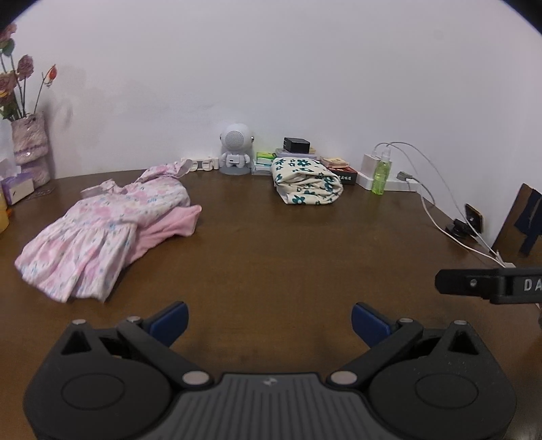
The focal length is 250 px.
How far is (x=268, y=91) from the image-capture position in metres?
0.584

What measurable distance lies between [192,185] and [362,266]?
399mm

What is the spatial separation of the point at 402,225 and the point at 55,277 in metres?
0.606

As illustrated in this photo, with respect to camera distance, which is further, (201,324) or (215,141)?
(215,141)

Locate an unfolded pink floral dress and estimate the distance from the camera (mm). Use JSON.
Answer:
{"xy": [102, 230], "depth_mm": 278}

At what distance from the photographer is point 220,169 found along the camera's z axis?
639 mm

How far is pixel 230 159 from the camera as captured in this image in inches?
24.53

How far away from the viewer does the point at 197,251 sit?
13.41 inches

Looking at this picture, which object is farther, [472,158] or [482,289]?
[472,158]

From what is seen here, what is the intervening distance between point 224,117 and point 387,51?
1.708ft

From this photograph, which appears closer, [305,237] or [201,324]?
[201,324]

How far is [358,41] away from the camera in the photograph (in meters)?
0.507

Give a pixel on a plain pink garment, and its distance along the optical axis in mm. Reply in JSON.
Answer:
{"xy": [173, 223], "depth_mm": 349}

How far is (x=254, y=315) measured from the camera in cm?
25.7

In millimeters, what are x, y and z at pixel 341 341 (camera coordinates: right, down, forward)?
(70, 97, 236)

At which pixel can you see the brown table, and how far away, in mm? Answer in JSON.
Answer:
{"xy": [288, 257], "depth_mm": 348}

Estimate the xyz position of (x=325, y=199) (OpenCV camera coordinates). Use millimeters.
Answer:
(111, -92, 512)

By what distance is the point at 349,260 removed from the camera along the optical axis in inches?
13.96

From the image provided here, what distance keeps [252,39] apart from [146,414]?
0.727 m

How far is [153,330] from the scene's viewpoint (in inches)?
3.91
